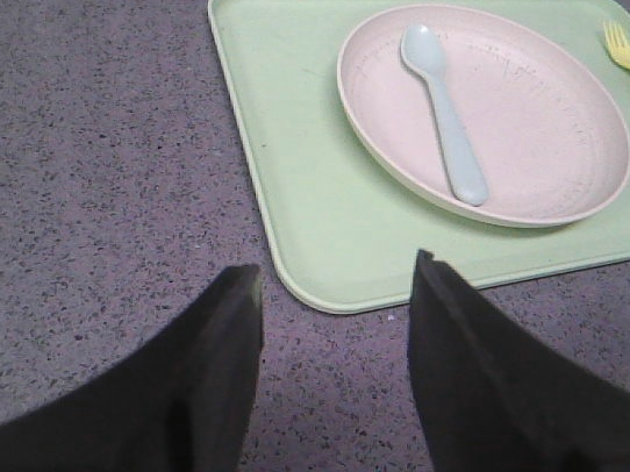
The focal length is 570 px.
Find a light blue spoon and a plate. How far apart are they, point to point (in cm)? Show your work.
Light blue spoon: at (423, 56), depth ≈ 41.5 cm
Plate: at (548, 131), depth ≈ 39.8 cm
Difference across the image ≈ 10.1 cm
Depth difference = 41.5 − 39.8 = 1.7 cm
Total distance = √(difference across the image² + depth difference²) = √(10.1² + 1.7²) = 10.2 cm
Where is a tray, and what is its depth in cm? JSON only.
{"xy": [346, 228], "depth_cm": 31.7}
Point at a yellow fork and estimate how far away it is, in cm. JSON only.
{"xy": [625, 54], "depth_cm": 48.8}
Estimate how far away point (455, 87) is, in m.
0.411
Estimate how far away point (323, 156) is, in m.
0.348
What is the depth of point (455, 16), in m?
0.435
